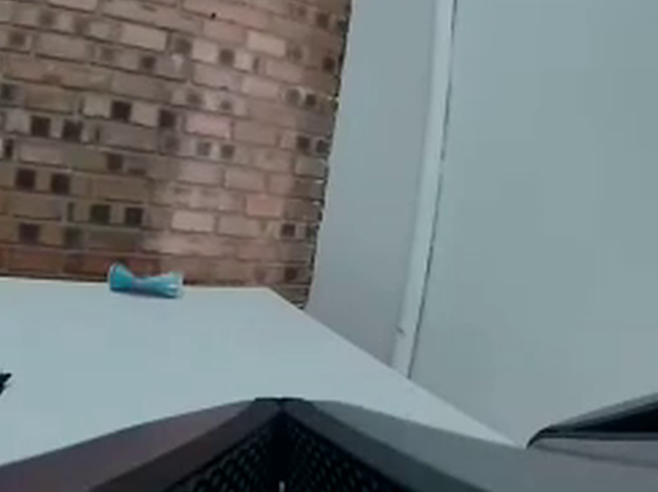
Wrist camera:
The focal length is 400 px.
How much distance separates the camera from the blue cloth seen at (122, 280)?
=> About 734 millimeters.
